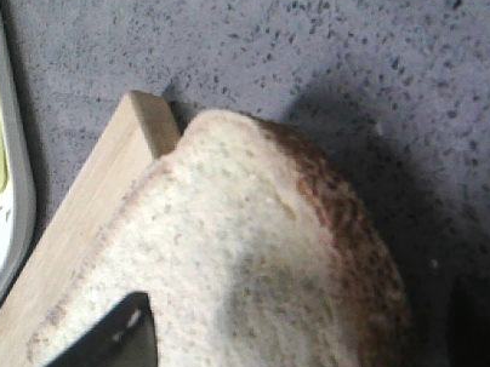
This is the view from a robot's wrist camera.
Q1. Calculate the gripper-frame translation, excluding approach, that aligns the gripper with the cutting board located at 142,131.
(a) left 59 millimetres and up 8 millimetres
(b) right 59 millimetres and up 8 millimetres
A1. (a)

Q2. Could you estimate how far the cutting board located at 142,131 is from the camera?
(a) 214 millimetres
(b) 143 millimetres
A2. (a)

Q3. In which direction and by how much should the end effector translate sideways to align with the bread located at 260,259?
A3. left 11 millimetres

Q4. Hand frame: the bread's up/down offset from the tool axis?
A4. up 5 millimetres

